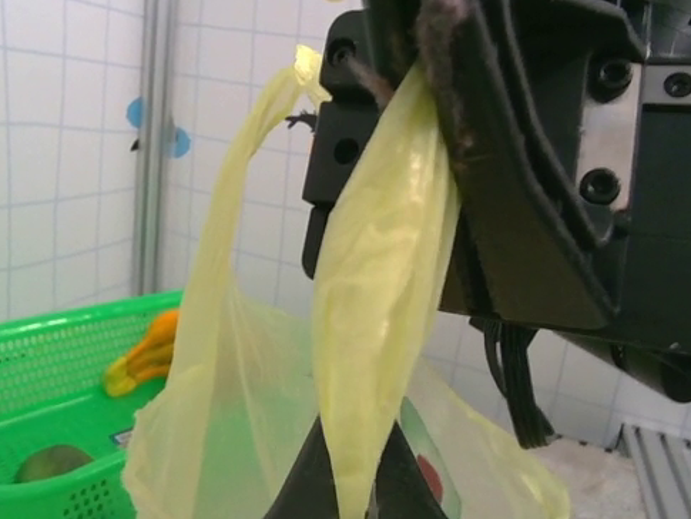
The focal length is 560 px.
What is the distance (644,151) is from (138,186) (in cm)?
85.2

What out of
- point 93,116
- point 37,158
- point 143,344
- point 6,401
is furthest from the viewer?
point 93,116

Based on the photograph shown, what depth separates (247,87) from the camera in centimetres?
80.3

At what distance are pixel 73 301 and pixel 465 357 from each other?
1.827 ft

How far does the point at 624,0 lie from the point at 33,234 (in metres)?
0.756

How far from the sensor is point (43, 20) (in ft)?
2.126

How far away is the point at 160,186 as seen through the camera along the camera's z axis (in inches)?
34.28

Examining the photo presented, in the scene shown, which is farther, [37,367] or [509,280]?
[37,367]

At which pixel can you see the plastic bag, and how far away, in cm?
(369, 314), 7.3 cm

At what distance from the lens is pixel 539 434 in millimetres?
148

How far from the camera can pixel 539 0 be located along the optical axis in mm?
73

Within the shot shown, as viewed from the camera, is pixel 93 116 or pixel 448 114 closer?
pixel 448 114

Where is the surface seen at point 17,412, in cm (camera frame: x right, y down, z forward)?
(-32.8, 15.3, 56.2)

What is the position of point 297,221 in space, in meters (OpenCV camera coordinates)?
(-0.071, -0.056, 0.822)

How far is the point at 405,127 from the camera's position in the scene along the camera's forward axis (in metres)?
0.068

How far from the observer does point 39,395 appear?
1.889 feet

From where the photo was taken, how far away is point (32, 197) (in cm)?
69.0

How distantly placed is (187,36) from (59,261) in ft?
1.225
